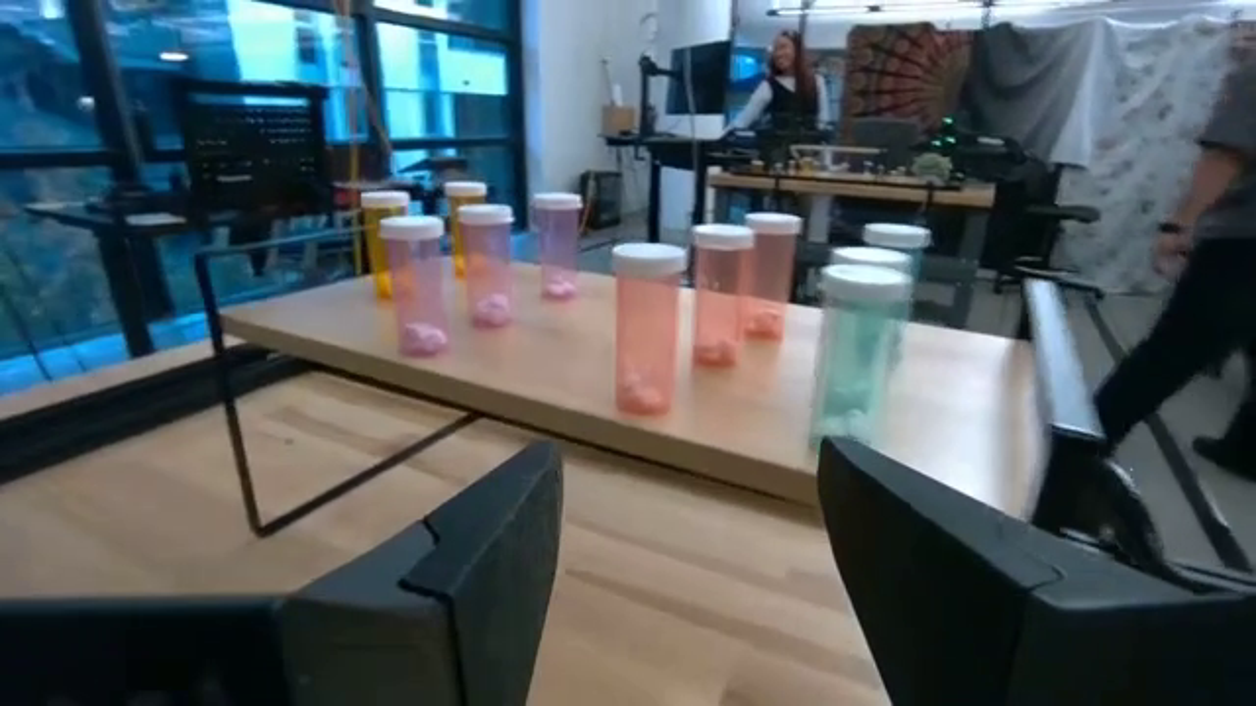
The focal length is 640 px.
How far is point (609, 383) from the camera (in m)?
0.28
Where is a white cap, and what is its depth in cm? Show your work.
Position in the image: (648, 261)
Edge pixels: (613, 260), (685, 260)
Apparent span = 685 - 613 = 72 px
Real span ≈ 2.6 cm
Depth = focal length × real span / apparent span = 640 × 2.6 / 72 = 23.1 cm
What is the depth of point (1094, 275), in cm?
388.1
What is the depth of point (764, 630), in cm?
34.0
